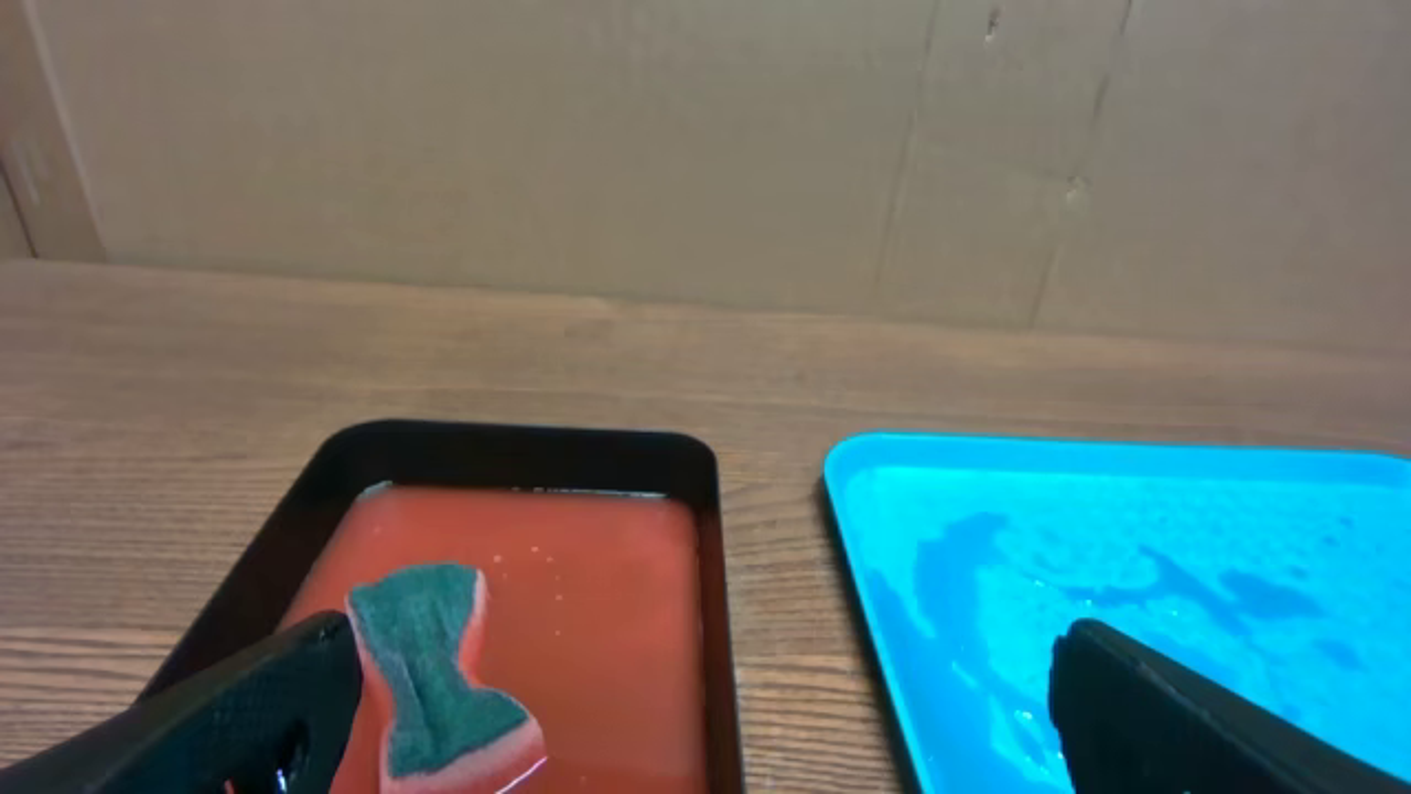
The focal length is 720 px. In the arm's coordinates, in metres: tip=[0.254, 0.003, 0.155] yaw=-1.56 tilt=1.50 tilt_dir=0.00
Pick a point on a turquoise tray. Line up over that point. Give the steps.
Turquoise tray: at (1231, 550)
Where the gripper would land: below the image
Error right in the image ≈ 0.300 m
Error up in the image ≈ 0.225 m
Image right, in the arm's axes = (cos(yaw), sin(yaw)) = (cos(-1.56), sin(-1.56)) = (0.011, -1.000)
Image up, in the arm's axes = (-sin(yaw), cos(yaw)) = (1.000, 0.011)
Move = error right × image right + error up × image up = 0.300 × (0.011, -1.000) + 0.225 × (1.000, 0.011) = (0.228, -0.298) m
Target = tip + move = (0.254, 0.003) + (0.228, -0.298) = (0.482, -0.295) m
Distance to move = √(0.228² + (-0.298)²) = 0.375 m
Lined up before moving (within 0.02 m)? 0.375 ≥ 0.02, so no
